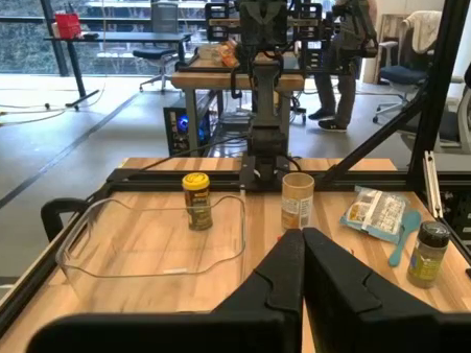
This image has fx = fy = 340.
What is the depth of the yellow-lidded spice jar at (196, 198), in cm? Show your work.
Real size ≈ 11.6 cm
Endpoints: (195, 172), (198, 230)
Apparent size = √((198 − 195)² + (230 − 172)²) = 58 px
Depth = focal length × real size ÷ apparent size = 340 × 11.6 ÷ 58 = 68.0 cm
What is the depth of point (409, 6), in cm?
368.9
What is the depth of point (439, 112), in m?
0.719
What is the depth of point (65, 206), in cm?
68.1
